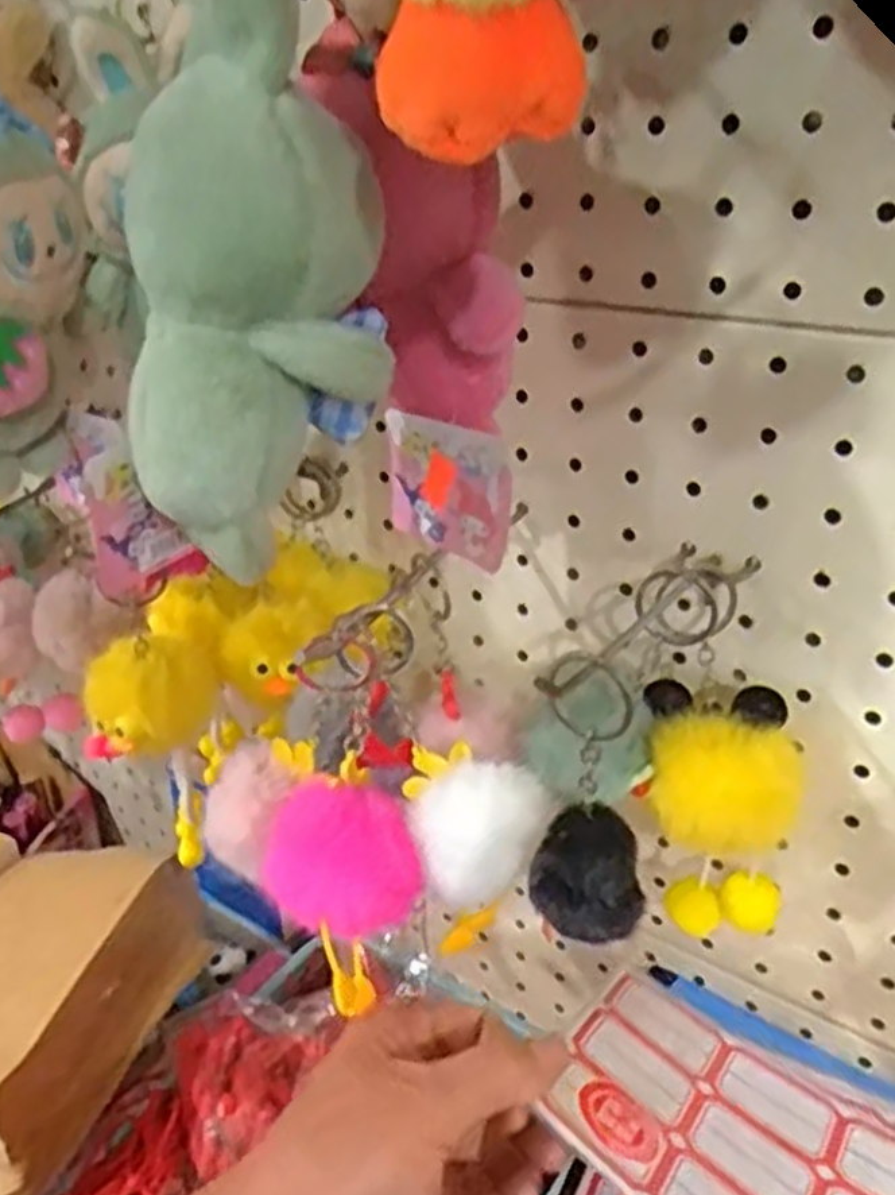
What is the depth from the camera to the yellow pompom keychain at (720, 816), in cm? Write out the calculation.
Opposite edges: (754, 686), (741, 932)
Real size across the view: about 9.6 cm
Apparent size = sqrt((754 - 741)^2 + (932 - 686)^2) = 246 px
Focal length: about 1010 px
Depth = focal length * real size / apparent size = 1010 * 9.6 / 246 = 39.4 cm
